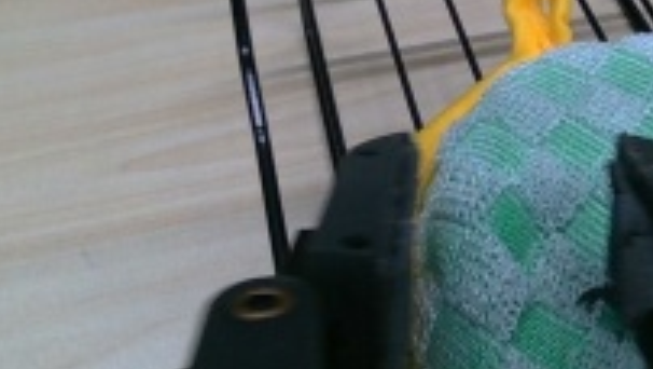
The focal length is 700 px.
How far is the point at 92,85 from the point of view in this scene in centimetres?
22.2

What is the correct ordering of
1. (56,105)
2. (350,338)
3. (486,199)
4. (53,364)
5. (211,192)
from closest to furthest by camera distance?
(350,338)
(486,199)
(53,364)
(211,192)
(56,105)

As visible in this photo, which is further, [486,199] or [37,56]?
[37,56]

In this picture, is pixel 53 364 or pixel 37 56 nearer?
pixel 53 364

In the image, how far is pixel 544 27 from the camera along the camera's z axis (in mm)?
160

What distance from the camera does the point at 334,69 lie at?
21.8cm

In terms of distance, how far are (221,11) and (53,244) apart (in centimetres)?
9.0

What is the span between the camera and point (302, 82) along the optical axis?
8.52 inches

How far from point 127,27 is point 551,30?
5.41 inches

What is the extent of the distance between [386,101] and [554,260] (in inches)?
4.89

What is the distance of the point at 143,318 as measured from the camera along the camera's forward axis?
0.589ft

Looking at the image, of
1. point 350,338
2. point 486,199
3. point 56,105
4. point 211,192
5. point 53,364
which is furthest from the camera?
point 56,105

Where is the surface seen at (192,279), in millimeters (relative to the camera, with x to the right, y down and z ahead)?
(-32, 23, 184)

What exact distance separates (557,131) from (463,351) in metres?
0.040

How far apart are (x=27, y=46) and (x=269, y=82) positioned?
76 mm

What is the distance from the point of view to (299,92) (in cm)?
21.4

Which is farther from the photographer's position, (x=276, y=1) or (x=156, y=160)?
(x=276, y=1)

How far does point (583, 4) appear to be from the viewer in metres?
0.223

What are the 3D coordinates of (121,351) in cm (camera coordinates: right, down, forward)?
(-4.6, 3.9, 17.6)

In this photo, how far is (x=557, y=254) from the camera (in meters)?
0.091

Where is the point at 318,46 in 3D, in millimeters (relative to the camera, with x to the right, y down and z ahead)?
(-2, -42, 218)

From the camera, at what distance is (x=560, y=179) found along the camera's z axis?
98 millimetres
